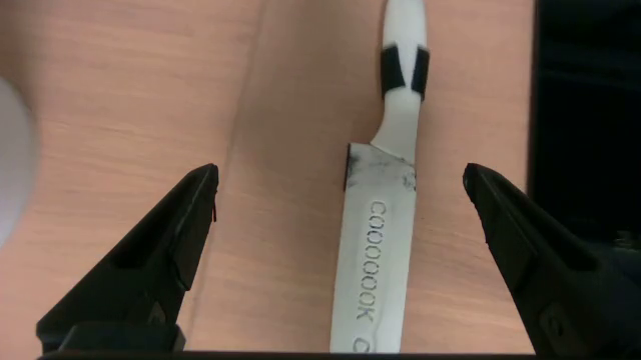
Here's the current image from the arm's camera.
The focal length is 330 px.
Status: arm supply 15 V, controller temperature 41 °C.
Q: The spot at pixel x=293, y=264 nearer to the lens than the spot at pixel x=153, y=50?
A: Yes.
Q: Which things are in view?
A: A long pale object with lettering and black bands, a wooden surface, a dark object at the right, part of a rounded white object at the left, and two black gripper fingers.
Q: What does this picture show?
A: Two dark gripper fingers are positioned on either side of a long, pale utensil-like object with lettering, lying on a wooden surface.
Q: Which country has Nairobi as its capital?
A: Nairobi is the capital of Kenya.
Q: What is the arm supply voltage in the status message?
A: 15 V
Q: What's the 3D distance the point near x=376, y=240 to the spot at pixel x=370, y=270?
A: It's about 1.9 cm.
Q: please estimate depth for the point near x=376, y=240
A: About 20.5 cm.
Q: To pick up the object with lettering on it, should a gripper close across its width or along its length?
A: Width
